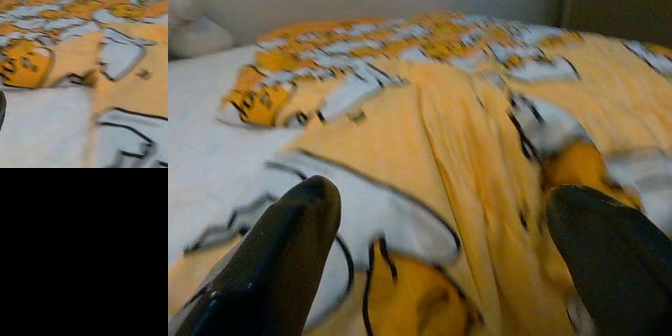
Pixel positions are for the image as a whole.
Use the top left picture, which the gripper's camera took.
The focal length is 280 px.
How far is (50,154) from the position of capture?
370 millimetres

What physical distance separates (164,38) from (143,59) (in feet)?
0.302

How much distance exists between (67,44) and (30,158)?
0.280 m

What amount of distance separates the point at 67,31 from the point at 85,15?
12.7 centimetres

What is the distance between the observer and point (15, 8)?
94.0 centimetres

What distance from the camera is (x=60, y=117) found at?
432mm

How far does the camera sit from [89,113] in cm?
43.1

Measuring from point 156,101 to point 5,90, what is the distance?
275mm

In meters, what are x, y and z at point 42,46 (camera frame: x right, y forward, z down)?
(-0.097, 0.655, -0.088)

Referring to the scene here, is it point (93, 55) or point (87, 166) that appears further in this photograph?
point (93, 55)

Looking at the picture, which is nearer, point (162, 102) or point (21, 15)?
point (162, 102)

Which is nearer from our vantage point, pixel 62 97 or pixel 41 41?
pixel 62 97

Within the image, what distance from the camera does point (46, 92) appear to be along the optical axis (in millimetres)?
498

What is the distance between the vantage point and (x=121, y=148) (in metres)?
0.349

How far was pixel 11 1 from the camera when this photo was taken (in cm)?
102.4

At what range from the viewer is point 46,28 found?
758 millimetres

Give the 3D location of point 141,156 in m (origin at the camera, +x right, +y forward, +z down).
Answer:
(0.068, 0.342, 0.086)

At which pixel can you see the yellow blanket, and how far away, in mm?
(160, 88), 426 mm
